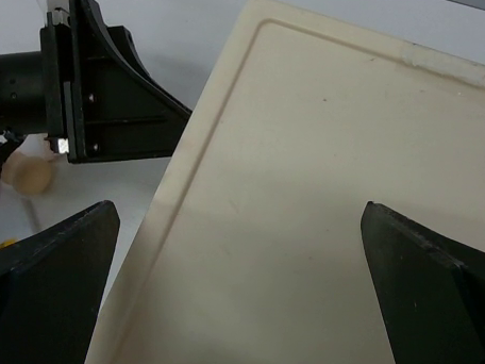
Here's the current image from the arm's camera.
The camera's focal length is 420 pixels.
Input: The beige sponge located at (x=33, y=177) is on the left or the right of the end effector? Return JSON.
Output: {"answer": "left"}
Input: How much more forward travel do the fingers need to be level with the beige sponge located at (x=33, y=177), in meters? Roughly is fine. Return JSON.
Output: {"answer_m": 0.16}
